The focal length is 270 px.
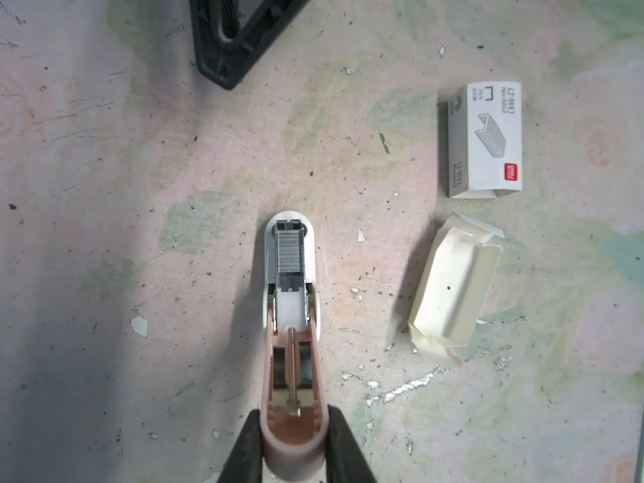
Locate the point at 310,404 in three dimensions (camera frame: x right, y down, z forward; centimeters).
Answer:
(-0.4, 5.3, 9.1)

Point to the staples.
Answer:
[290,251]

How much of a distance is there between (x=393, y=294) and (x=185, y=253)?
0.124m

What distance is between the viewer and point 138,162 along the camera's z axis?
0.149m

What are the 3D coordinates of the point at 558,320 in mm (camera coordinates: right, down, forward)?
(141, 45, 177)

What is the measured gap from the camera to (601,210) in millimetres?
185

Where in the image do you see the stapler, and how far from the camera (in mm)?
(290,309), 124 mm

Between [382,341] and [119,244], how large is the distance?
16.1cm

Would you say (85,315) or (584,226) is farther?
(584,226)

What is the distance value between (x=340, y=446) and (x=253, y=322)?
0.304 ft

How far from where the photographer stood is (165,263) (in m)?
0.147

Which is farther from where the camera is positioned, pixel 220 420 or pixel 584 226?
pixel 584 226

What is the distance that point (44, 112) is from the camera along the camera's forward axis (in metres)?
0.143

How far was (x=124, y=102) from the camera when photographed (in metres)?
0.150

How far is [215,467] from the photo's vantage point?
142 mm

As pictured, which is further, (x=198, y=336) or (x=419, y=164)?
(x=419, y=164)

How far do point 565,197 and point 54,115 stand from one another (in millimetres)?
302

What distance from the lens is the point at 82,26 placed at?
15.0 cm

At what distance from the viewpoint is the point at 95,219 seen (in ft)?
0.467
